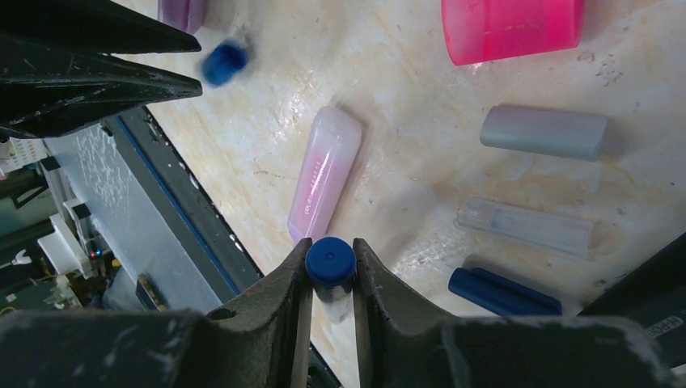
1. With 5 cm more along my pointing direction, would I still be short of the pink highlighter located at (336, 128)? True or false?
False
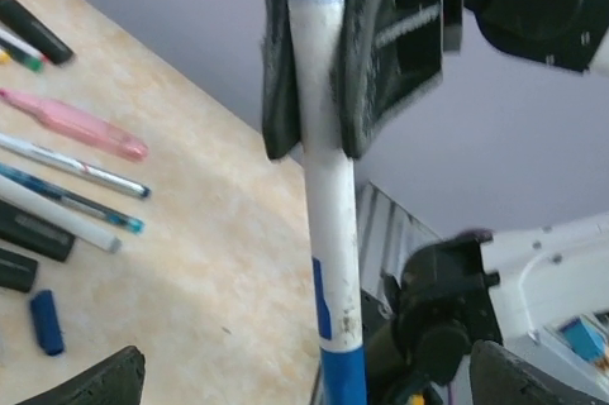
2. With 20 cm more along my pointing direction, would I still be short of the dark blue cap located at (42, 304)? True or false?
False
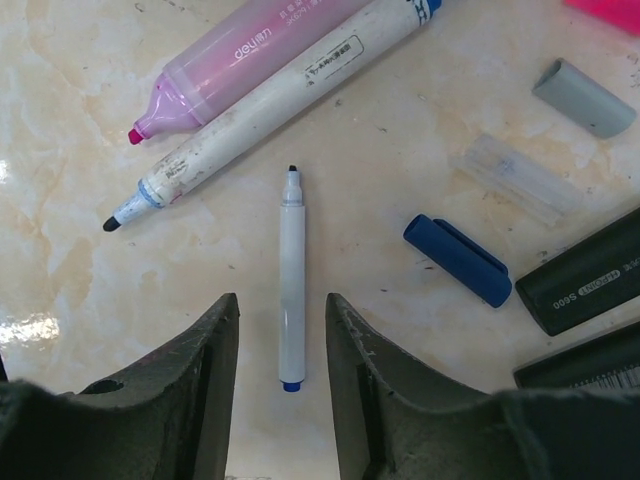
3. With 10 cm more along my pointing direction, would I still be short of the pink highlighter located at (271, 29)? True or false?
False
